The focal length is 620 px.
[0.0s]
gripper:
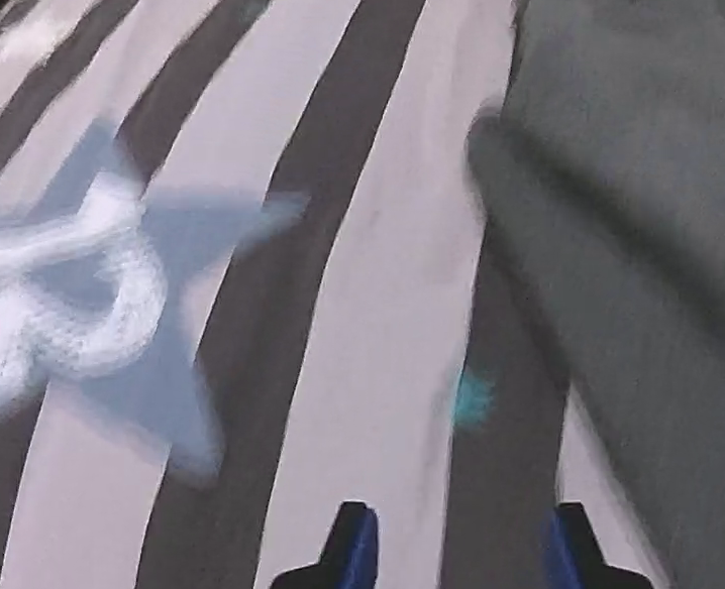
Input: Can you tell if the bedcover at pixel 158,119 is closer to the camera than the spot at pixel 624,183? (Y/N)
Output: N
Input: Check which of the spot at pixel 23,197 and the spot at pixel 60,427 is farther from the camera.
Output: That would be the spot at pixel 23,197.
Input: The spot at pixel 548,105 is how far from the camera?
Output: About 0.303 meters.
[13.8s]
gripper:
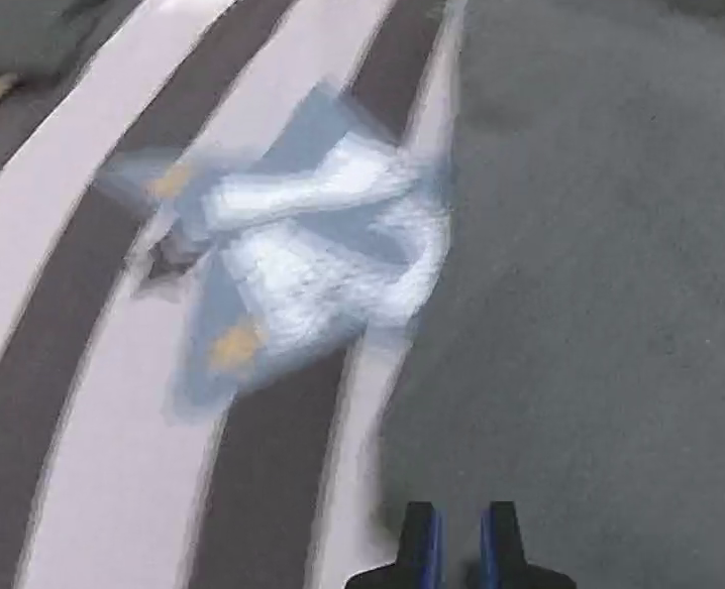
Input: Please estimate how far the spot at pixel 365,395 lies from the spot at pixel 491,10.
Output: Looks like 0.261 meters.
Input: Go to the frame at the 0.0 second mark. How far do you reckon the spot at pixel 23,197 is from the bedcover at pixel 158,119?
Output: I get 0.082 meters.
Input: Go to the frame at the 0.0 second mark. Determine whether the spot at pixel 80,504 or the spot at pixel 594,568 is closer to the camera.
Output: The spot at pixel 594,568 is in front.
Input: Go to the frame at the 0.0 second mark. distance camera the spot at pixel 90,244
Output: Looks like 0.266 meters.
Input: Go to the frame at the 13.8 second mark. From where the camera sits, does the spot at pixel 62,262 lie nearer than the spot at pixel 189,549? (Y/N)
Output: N
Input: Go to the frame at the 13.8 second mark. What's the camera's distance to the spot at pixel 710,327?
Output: Approximately 0.215 meters.
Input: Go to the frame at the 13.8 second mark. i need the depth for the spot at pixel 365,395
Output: Estimated at 0.214 meters.
